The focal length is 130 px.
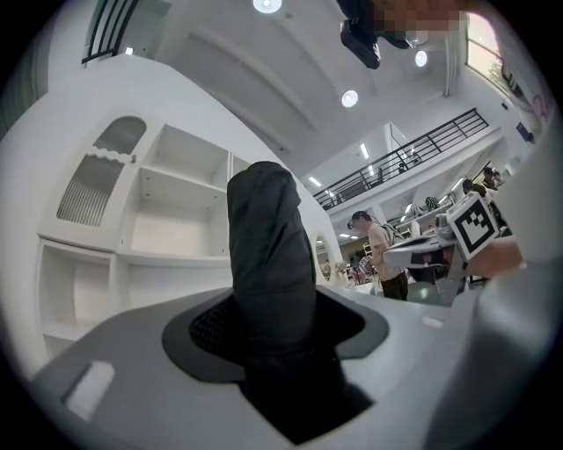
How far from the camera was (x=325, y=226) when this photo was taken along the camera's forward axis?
220.5cm

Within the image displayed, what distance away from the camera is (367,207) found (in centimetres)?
359.4

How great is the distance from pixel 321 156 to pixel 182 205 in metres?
5.72

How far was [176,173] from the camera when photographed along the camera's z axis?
2.157ft

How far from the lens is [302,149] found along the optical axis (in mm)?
5155

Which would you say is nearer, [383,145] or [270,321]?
[270,321]

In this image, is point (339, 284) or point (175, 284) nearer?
point (175, 284)

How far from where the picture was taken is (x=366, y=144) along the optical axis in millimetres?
4223

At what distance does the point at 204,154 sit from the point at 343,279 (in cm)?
203.7

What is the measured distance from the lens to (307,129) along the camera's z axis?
177.81 inches

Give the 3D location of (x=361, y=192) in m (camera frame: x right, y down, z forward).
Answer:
(2.704, -0.976, 3.790)

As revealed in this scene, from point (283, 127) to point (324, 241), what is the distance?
15.538 feet

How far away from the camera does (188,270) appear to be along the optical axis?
0.56 meters

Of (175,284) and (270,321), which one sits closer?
(270,321)

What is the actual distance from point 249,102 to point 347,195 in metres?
4.61

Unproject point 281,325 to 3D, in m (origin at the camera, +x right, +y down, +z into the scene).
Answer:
(0.002, 0.079, 0.086)

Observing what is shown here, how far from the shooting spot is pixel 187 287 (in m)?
0.52
